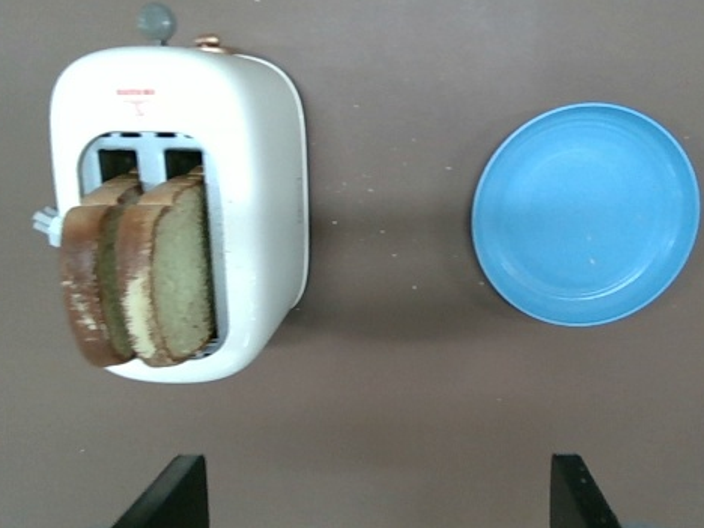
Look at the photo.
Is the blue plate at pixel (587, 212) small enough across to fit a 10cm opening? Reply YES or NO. NO.
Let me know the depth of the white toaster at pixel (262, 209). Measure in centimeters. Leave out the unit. 38.0
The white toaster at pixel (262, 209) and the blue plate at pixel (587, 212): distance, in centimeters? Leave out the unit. 29.4
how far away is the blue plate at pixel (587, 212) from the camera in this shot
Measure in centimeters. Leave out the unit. 52.6
